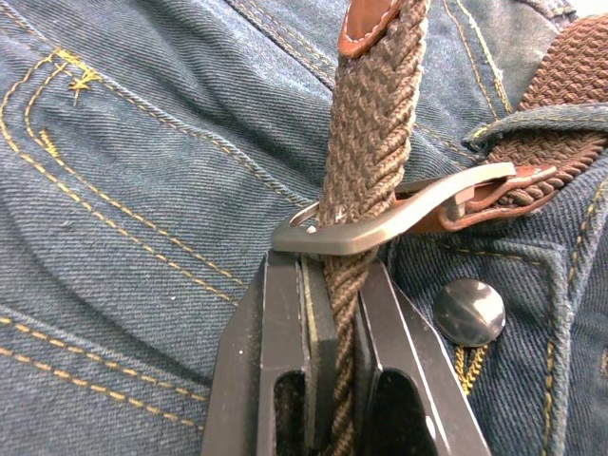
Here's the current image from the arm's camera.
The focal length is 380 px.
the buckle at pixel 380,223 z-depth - 6 cm
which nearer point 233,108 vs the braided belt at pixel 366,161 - the braided belt at pixel 366,161
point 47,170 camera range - 8 cm
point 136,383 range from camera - 8 cm
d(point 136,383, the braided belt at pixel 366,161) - 6 cm
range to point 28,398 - 7 cm
